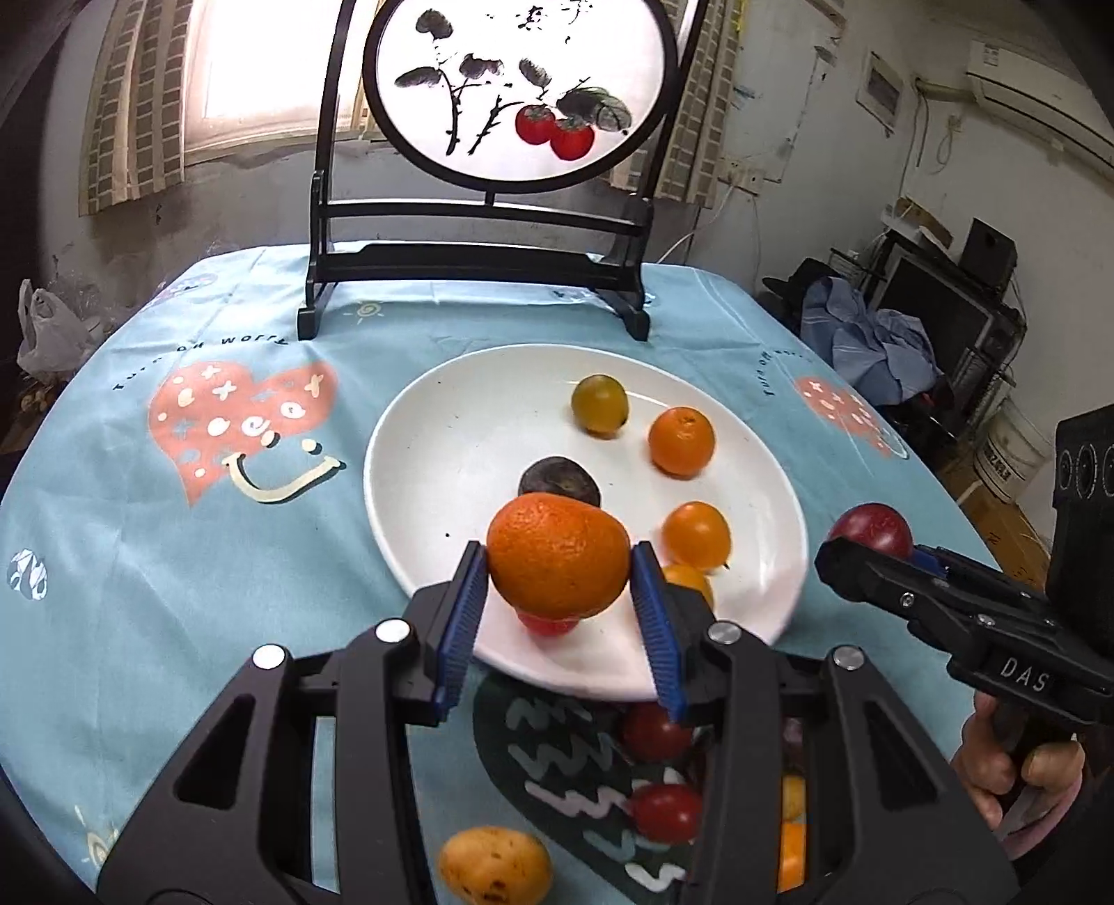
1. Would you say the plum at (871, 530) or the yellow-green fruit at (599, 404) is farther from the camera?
yellow-green fruit
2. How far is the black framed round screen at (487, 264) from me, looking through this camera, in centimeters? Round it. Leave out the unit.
42
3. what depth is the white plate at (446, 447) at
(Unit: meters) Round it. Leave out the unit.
0.25
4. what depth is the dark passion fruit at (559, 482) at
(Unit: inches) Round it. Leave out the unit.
9
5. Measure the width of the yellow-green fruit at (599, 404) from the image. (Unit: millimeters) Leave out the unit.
39
